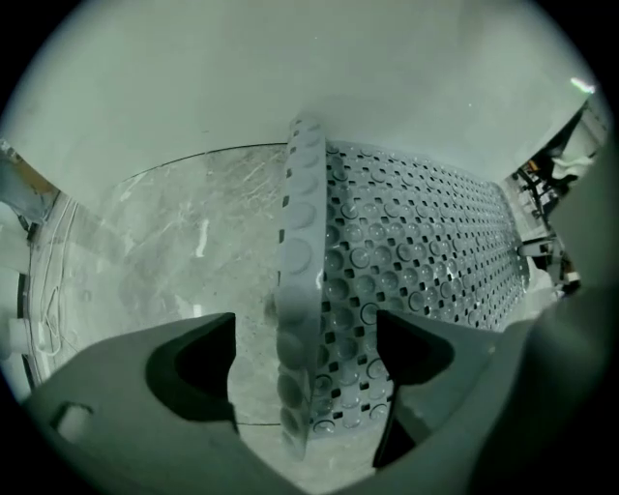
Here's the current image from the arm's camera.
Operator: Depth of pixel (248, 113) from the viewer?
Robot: 149 mm
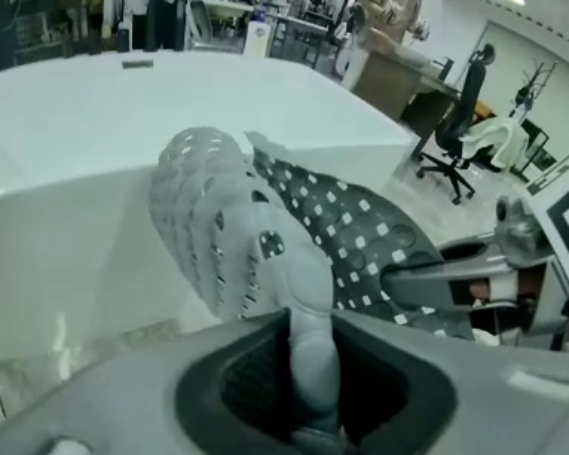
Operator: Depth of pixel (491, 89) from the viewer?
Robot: 3336 mm
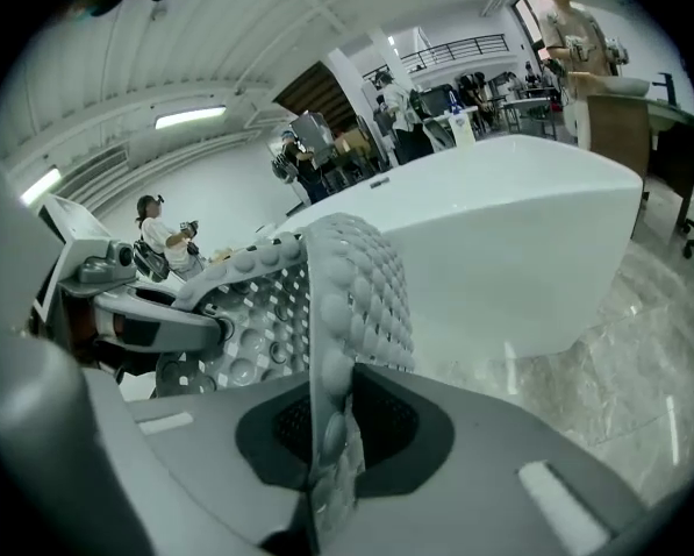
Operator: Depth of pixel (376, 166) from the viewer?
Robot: 2987 mm
